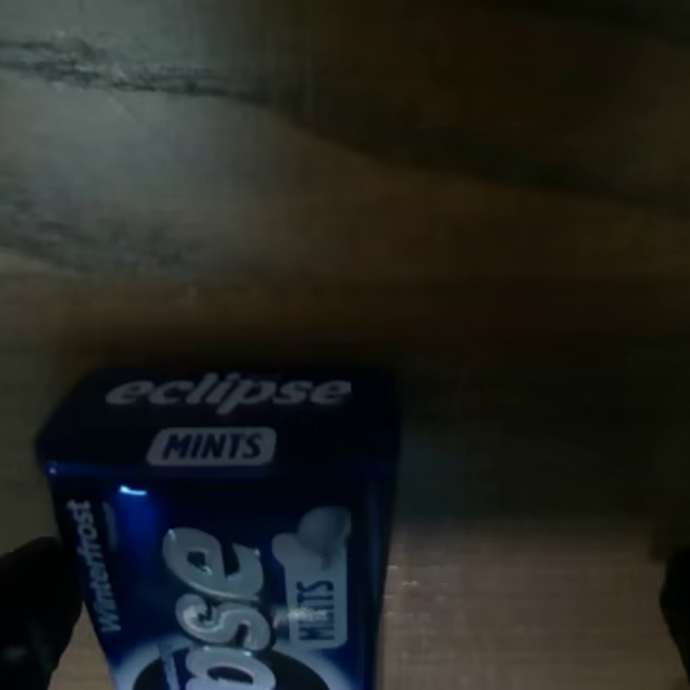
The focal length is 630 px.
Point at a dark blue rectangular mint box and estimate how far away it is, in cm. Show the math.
Position in the image: (229, 518)
Edge pixels: (60, 527), (390, 527)
Size in the image = 390 - 60 = 330 px
Actual size: about 3.7 cm
Depth = focal length * actual size / size in the image = 630 * 3.7 / 330 = 7.1 cm
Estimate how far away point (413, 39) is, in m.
0.067
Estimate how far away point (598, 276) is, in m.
0.080
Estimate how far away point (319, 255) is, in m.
0.078
